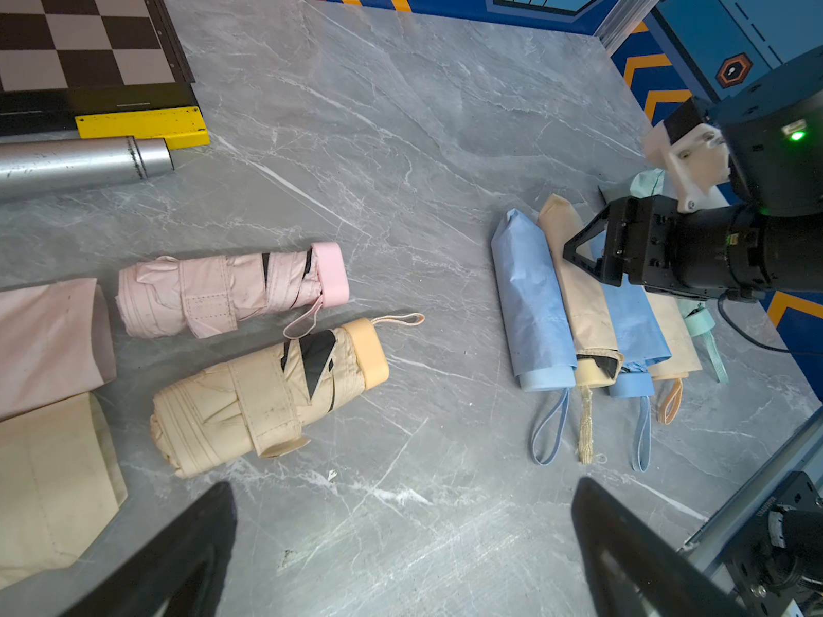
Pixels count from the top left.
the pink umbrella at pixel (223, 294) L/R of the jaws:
Left
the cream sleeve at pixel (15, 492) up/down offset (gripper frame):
Down: 8 centimetres
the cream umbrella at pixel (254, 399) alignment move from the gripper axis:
Left: 10 centimetres, down: 7 centimetres
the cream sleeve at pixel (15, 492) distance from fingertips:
24 centimetres
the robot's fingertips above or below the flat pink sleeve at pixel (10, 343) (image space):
Below
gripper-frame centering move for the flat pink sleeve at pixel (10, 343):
Left: 24 centimetres, down: 3 centimetres
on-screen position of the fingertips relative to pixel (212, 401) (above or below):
Below
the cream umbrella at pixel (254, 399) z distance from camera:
23 centimetres
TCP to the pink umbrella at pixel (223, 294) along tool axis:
16 centimetres
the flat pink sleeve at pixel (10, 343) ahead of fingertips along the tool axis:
12 centimetres
